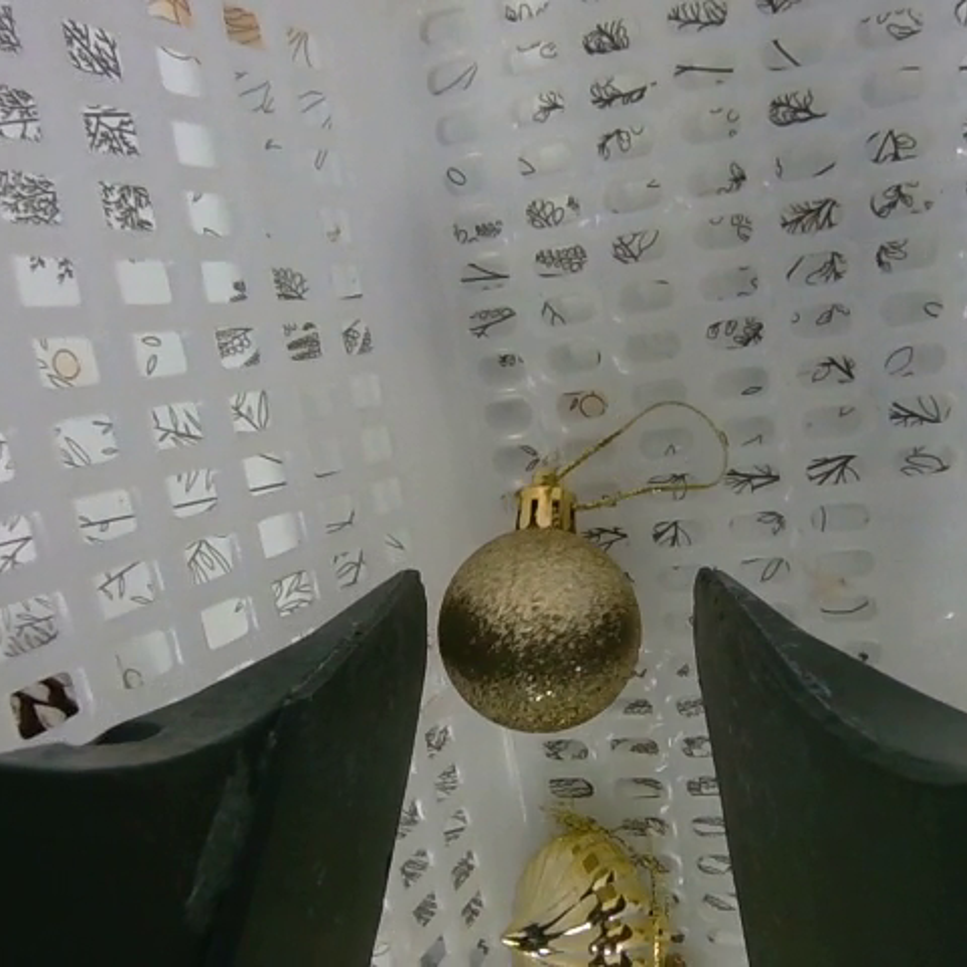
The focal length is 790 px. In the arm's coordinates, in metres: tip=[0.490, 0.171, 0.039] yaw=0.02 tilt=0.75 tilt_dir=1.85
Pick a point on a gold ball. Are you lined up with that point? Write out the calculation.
Gold ball: at (540, 615)
Where the gripper would land, going straight down: (554, 594)
Error right in the image ≈ 0.003 m
Error up in the image ≈ 0.003 m
Image right, in the arm's axes = (cos(yaw), sin(yaw)) = (cos(0.02), sin(0.02)) = (1.000, 0.020)
Image up, in the arm's axes = (-sin(yaw), cos(yaw)) = (-0.020, 1.000)
Move = error right × image right + error up × image up = 0.003 × (1.000, 0.020) + 0.003 × (-0.020, 1.000) = (0.003, 0.003) m
Goal = tip + move = (0.490, 0.171) + (0.003, 0.003) = (0.493, 0.174) m
Distance to move = √(0.003² + 0.003²) = 0.004 m
Lined up (within 0.02 m)? 0.004 < 0.02, so yes
